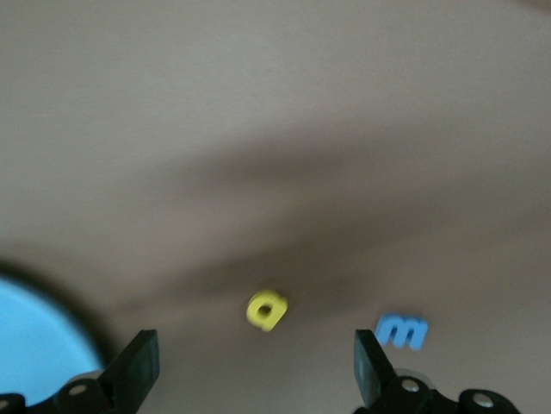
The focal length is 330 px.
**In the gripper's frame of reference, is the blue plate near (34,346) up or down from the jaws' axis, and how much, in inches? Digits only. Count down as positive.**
1.5

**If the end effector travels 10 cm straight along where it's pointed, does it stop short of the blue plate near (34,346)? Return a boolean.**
False

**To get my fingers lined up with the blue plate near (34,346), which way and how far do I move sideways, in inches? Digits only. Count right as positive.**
-6.4

